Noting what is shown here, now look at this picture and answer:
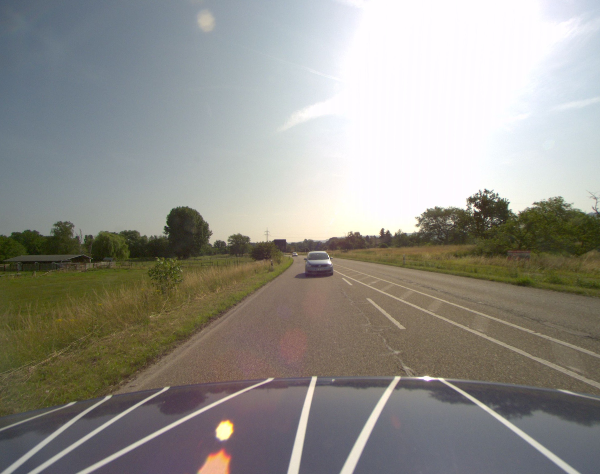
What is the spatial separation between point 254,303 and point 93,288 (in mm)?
27907

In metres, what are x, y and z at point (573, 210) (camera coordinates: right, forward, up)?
(42.27, 35.77, 4.12)

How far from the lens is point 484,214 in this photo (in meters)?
34.5

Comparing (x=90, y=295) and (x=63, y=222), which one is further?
(x=63, y=222)

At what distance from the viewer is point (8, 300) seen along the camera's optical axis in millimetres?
21893

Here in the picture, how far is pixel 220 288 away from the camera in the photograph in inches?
464

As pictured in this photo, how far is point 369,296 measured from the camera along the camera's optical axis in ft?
27.6

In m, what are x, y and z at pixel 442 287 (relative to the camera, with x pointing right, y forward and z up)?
(5.78, 9.51, -2.07)

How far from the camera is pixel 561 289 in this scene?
753 cm

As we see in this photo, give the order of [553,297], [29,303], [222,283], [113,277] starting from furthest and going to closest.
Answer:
[113,277] → [29,303] → [222,283] → [553,297]

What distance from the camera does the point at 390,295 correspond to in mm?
8396

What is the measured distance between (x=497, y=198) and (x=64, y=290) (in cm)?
5583

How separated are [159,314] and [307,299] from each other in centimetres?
449

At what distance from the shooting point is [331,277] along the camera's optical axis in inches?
602

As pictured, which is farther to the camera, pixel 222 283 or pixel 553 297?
pixel 222 283

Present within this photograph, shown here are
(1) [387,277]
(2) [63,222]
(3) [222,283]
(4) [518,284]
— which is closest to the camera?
(4) [518,284]

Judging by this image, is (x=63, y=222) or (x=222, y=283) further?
(x=63, y=222)

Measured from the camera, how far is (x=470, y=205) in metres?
37.0

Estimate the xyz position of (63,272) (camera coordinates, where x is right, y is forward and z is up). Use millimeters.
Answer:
(-49818, 54929, -7788)

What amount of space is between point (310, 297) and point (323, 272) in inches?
288

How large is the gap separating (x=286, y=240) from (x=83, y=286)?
42190mm

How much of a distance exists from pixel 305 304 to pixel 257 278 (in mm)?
9500

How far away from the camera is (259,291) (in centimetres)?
1084
